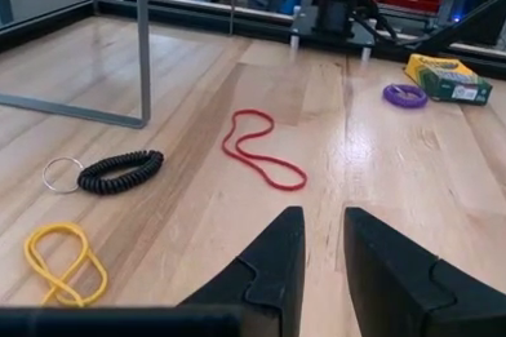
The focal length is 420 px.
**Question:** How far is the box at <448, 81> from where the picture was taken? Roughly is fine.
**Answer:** Somewhere near 50 cm.

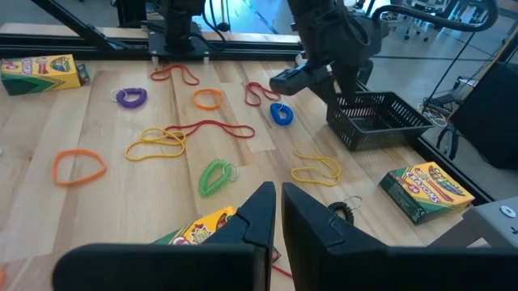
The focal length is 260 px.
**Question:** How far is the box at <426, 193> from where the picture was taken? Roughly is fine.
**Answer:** Somewhere near 34 cm.

